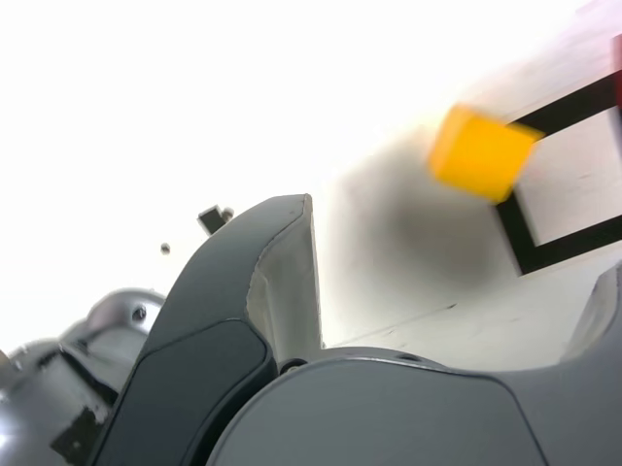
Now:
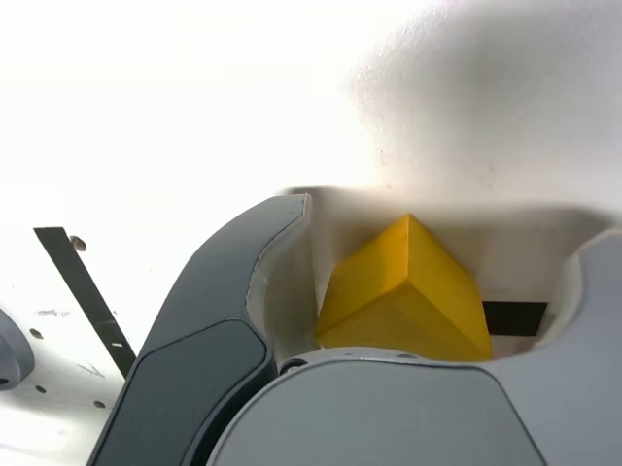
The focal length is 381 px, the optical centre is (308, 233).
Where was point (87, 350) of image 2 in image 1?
hidden
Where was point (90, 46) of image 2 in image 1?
[225, 71]
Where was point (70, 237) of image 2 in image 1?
[221, 212]
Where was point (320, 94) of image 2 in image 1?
[358, 41]
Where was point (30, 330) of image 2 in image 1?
hidden
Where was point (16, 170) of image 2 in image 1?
[183, 175]
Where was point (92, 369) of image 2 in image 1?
hidden
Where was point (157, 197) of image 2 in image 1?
[278, 151]
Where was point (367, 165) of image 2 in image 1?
[398, 70]
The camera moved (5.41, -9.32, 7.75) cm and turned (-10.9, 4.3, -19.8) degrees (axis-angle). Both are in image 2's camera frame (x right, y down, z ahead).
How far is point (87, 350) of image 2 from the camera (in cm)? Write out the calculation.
Match in image 1: hidden, so can't triangulate
Depth by eye: about 23.7 cm
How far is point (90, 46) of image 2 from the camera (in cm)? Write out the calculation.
Match in image 1: (225, 71)
Lens distortion: small
Without the rotation = (225, 71) rotated by (10.9, -4.3, 19.8) degrees = (265, -53)
Parallax in x = 265 - 90 = 175 px
Pixels from centre = 265 - 308 = -43 px
Depth = (focal length * move right - pixels from centre * move ahead) / parallax = (381 * 5.41 - (-43) * 7.75) / 175 = (2061.21 - (-333.25)) / 175 = 2394.46 / 175 = 13.7 cm
